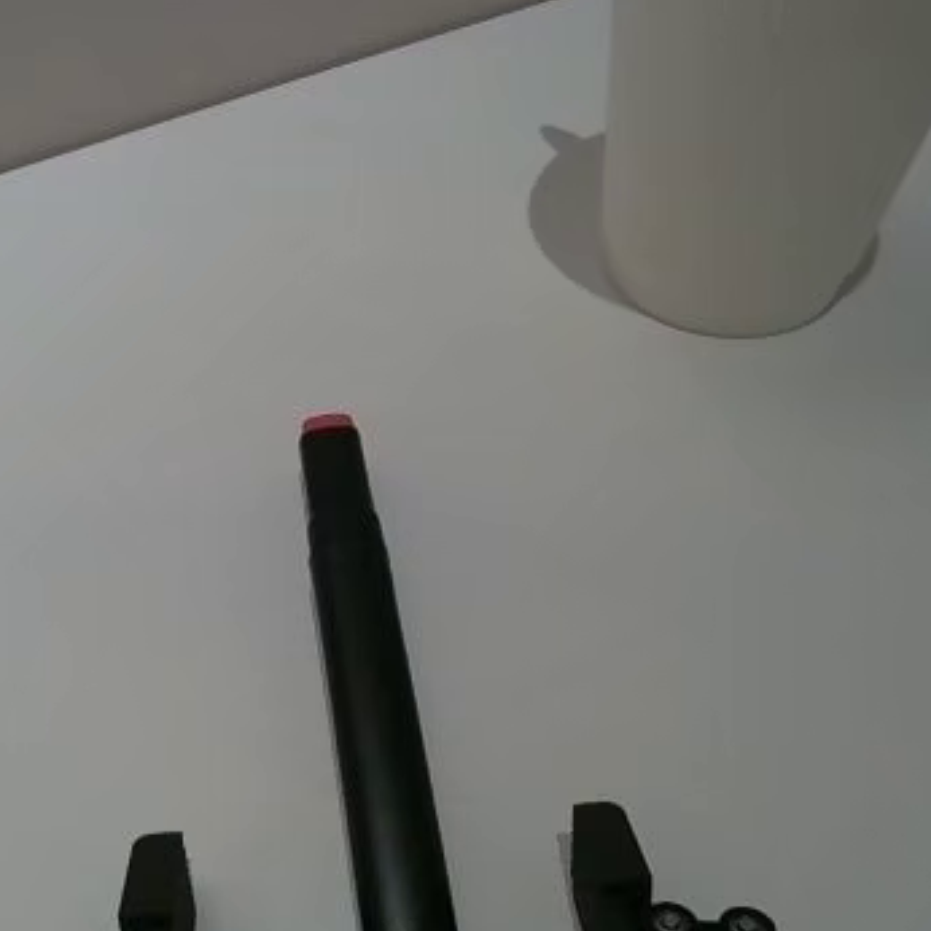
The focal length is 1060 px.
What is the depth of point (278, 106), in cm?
33.5
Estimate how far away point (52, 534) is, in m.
0.212
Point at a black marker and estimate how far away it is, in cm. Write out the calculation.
Pixel: (404, 854)
Edges: (337, 754), (420, 743)
Span in the image = √((420 − 337)² + (754 − 743)²) = 84 px
Actual span ≈ 1.3 cm
Distance = focal length × actual span ÷ span in the image = 1060 × 1.3 ÷ 84 = 16.4 cm
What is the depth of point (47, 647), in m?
0.193
